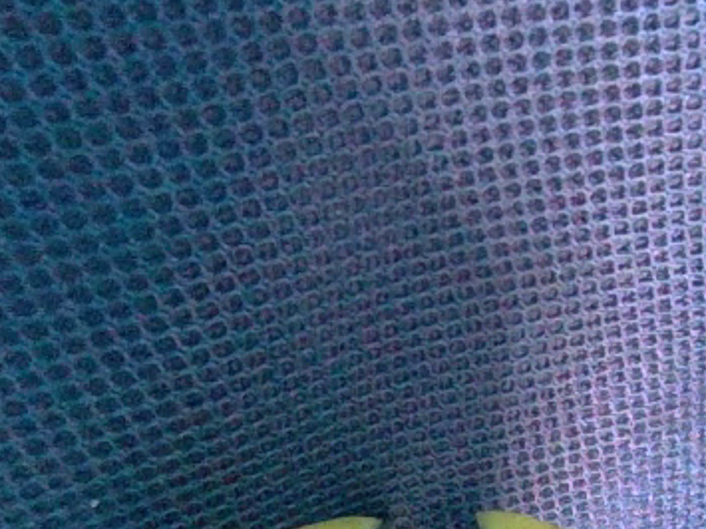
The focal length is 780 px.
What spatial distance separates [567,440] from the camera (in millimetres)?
93

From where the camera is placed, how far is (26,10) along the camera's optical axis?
65mm

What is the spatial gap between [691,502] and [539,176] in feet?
0.18

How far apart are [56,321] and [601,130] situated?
0.06 metres

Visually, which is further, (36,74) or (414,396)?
(414,396)

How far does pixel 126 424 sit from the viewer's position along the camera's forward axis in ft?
0.26

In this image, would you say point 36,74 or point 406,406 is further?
point 406,406

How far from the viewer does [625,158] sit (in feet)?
0.27

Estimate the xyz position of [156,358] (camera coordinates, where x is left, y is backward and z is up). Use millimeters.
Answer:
(19, -77, -9)

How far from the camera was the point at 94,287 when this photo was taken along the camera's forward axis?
0.241 ft

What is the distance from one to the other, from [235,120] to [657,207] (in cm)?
4.7

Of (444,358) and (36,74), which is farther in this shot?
(444,358)

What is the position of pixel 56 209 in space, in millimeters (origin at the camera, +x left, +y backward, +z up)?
(26, -70, 5)

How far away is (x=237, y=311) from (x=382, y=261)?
16 mm

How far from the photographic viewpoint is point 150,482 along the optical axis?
0.08 meters

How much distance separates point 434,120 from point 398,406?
3.3 cm

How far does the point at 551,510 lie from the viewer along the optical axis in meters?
0.10

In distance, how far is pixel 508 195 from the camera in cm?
8.1

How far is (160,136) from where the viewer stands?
0.07m

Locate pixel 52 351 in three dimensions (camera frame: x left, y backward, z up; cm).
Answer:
(2.8, -7.4, -0.8)

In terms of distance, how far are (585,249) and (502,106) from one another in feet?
0.07
